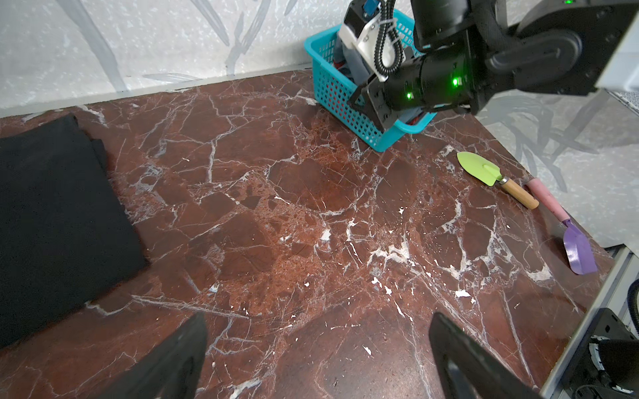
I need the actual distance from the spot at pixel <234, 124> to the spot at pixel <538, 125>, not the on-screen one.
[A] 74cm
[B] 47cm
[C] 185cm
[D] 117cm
[A] 74cm
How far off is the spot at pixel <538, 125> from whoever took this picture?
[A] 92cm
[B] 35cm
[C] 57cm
[C] 57cm
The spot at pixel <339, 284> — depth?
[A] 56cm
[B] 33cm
[B] 33cm
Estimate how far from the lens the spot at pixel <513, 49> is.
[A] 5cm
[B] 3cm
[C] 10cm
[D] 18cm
[D] 18cm
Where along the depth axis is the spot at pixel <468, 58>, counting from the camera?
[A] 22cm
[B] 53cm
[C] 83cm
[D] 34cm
[A] 22cm
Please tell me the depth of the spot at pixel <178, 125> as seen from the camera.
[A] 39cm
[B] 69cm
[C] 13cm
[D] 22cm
[A] 39cm
